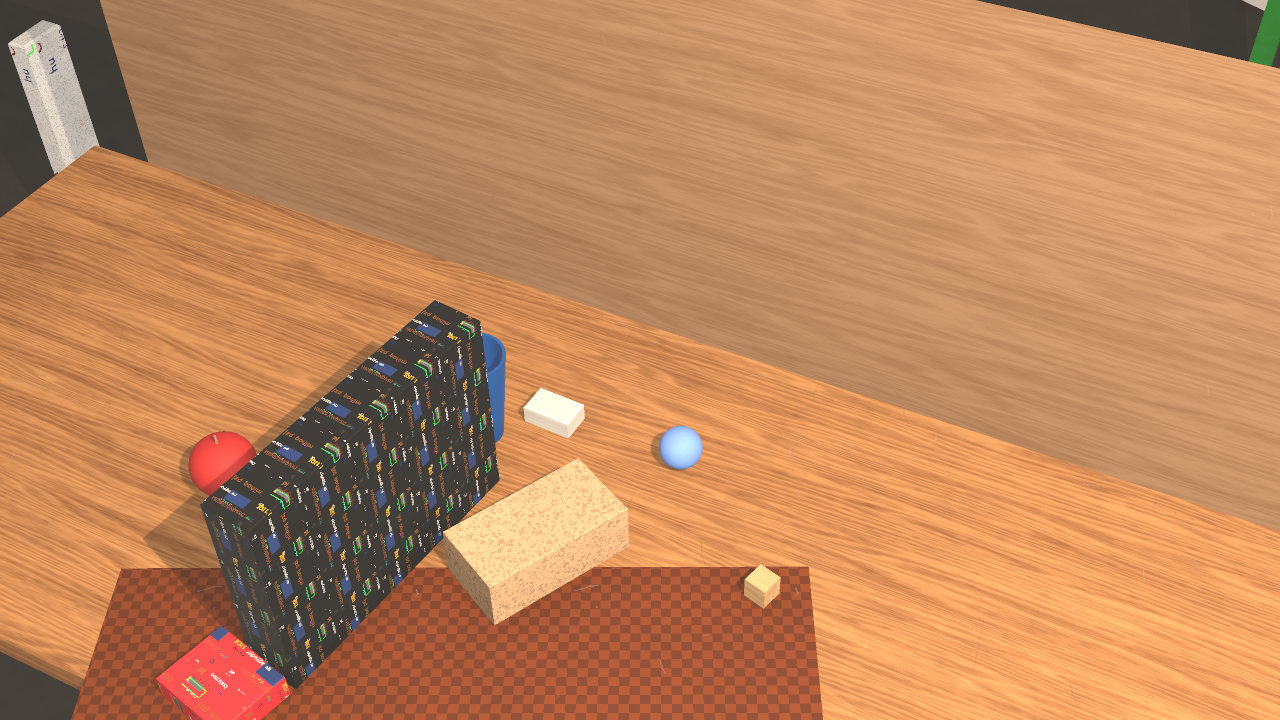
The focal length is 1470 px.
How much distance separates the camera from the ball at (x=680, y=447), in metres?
1.42 m
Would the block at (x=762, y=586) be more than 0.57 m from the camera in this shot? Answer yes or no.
yes
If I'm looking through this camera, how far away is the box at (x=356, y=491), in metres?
1.23 m
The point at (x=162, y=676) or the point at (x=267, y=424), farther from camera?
the point at (x=267, y=424)
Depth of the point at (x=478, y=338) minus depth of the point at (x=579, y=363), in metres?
-0.26 m
